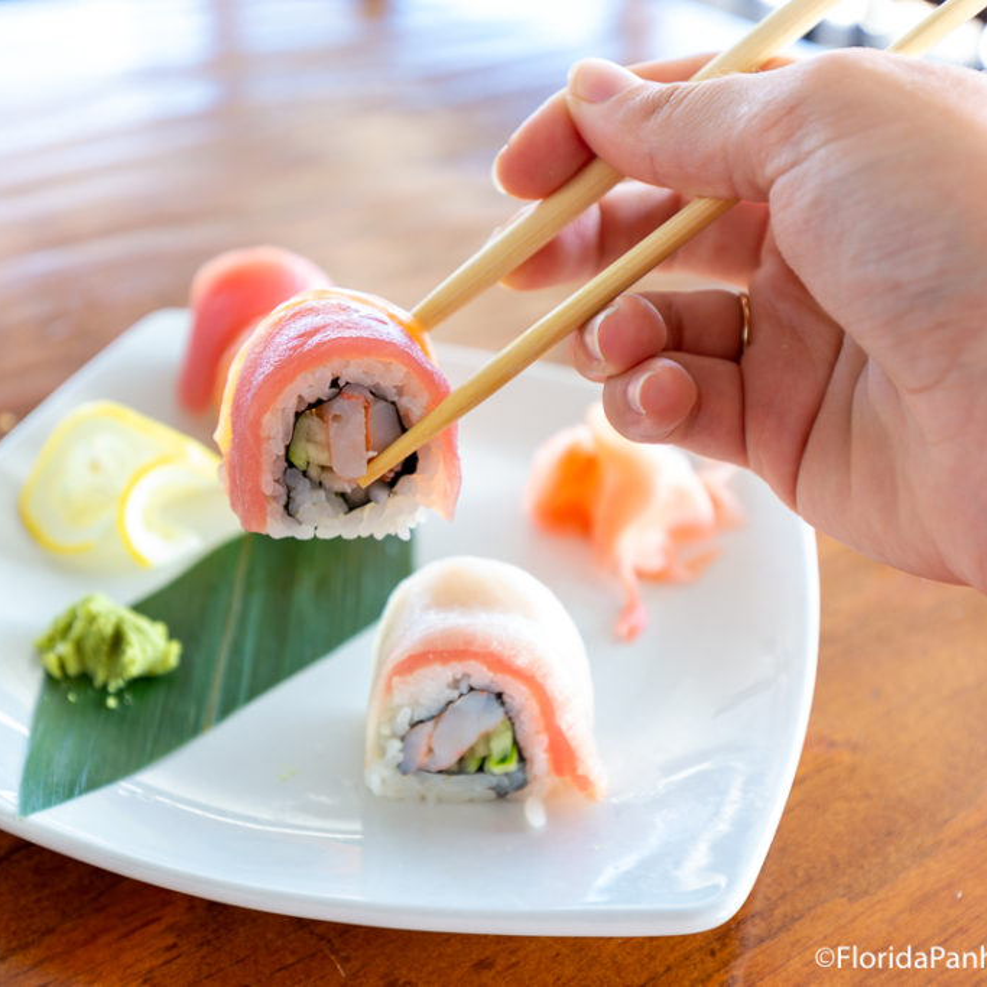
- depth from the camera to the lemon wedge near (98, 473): 41.7 cm
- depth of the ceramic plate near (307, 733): 36.4 cm
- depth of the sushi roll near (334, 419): 33.3 cm
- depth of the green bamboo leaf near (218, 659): 38.4 cm
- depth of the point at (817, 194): 30.4 cm
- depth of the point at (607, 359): 35.2 cm
